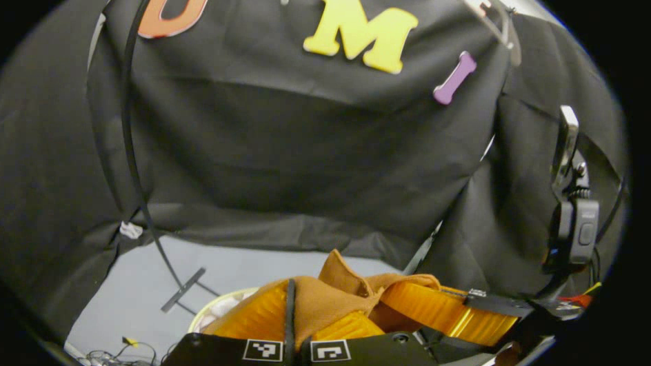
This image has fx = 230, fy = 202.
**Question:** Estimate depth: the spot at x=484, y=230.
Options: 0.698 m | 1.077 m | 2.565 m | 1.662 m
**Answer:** 0.698 m

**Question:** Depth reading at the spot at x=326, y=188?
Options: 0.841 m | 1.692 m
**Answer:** 0.841 m

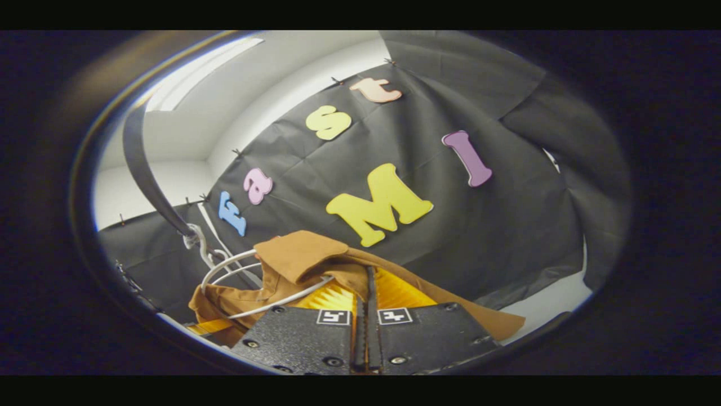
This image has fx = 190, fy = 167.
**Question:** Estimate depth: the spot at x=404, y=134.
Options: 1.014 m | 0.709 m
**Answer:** 0.709 m

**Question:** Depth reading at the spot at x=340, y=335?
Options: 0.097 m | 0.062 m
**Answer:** 0.062 m

